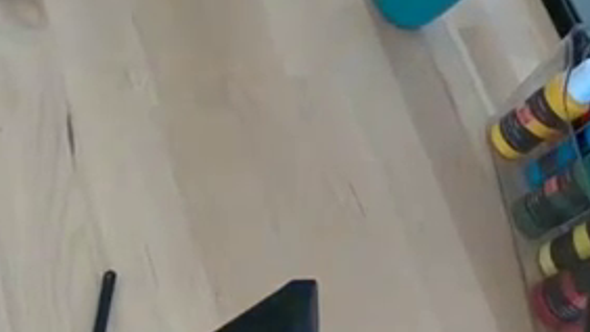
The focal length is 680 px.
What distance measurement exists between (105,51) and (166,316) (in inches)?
6.27

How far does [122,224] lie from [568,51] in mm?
324

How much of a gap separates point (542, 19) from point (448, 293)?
352 mm

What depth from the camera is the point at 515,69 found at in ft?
1.95

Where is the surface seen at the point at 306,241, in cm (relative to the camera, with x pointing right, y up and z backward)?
(0.8, -4.5, -40.7)

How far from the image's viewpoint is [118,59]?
16.15 inches

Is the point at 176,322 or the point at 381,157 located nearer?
the point at 176,322

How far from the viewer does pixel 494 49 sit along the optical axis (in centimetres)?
59.1

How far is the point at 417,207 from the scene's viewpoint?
45.9cm

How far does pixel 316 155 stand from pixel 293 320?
0.35 meters

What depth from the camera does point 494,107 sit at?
0.55m

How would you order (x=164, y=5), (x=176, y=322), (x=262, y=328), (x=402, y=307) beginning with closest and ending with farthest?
(x=262, y=328) → (x=176, y=322) → (x=402, y=307) → (x=164, y=5)

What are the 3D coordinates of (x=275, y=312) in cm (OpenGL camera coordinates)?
(-0.2, -2.0, -9.1)

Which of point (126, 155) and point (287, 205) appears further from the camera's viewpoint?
point (287, 205)

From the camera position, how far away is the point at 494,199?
0.50 meters

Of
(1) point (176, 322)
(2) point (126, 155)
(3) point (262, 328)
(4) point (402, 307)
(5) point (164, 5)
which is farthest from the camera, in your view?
(5) point (164, 5)

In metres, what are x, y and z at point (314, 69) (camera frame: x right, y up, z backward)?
(0.015, 0.066, -0.479)

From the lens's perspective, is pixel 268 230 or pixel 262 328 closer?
pixel 262 328

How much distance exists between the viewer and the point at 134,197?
37.2 centimetres

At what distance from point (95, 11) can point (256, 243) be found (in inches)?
6.50

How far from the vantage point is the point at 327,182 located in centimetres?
43.4

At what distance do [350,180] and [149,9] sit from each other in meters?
0.16

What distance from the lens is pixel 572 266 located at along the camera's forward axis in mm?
436
